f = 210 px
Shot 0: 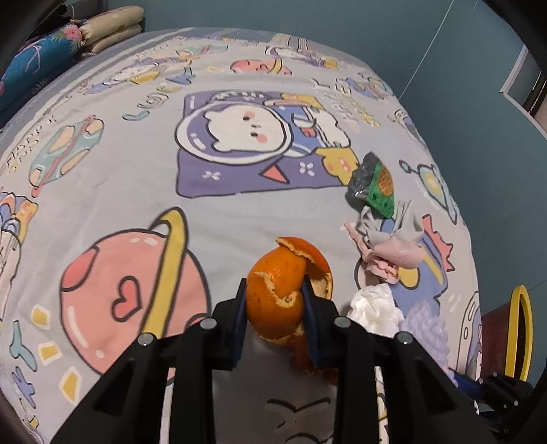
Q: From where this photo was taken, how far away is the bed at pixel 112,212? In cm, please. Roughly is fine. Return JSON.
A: {"answer_cm": 17}
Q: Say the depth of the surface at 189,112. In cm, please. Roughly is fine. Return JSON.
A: {"answer_cm": 27}
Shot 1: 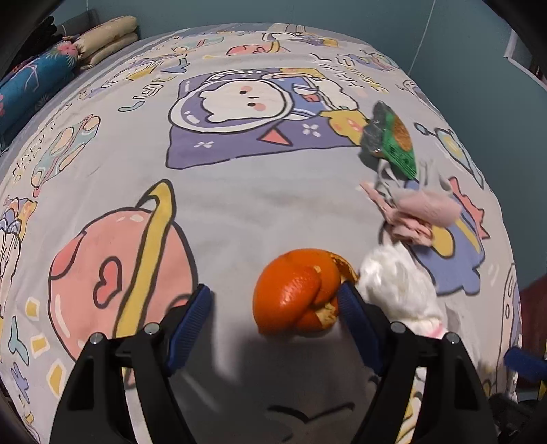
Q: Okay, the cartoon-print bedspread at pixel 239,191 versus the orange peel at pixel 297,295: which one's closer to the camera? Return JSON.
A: {"answer": "orange peel"}
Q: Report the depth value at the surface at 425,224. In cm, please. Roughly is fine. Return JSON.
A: {"answer_cm": 12}
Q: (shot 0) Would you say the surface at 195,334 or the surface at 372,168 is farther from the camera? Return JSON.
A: {"answer": "surface at 372,168"}
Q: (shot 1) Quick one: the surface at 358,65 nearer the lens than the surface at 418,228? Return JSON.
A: {"answer": false}
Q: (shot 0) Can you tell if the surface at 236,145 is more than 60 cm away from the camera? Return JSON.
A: {"answer": false}
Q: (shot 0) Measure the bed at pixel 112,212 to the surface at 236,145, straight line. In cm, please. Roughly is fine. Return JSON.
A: {"answer_cm": 17}
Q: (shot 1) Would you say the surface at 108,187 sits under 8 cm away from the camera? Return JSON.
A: {"answer": false}
